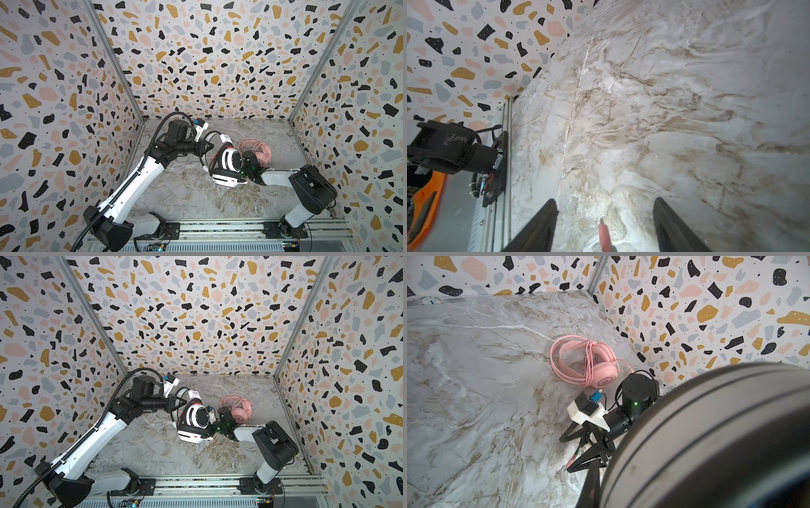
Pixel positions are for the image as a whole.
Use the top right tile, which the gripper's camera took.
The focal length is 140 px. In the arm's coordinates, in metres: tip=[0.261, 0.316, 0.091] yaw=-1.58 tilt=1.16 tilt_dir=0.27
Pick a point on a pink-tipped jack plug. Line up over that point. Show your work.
Pink-tipped jack plug: at (604, 233)
Spot straight below the gripper: (642, 213)
Offset right in the picture ≈ -0.043 m
Offset up in the picture ≈ -0.015 m
Picture right, in the arm's axes = (cos(yaw), sin(yaw)) = (cos(-1.58), sin(-1.58)) = (-0.009, -1.000)
Picture up, in the arm's axes = (-sin(yaw), cos(yaw)) = (1.000, -0.009)
Move = offset right × picture right + offset up × picture up = -0.043 × (-0.009, -1.000) + (-0.015) × (1.000, -0.009) = (-0.015, 0.043) m
Target = tip + move = (0.261, 0.316) + (-0.015, 0.043) = (0.246, 0.359) m
Distance to move = √((-0.015)² + 0.043²) = 0.046 m
Already lined up (within 0.02 m)? 0.046 ≥ 0.02, so no
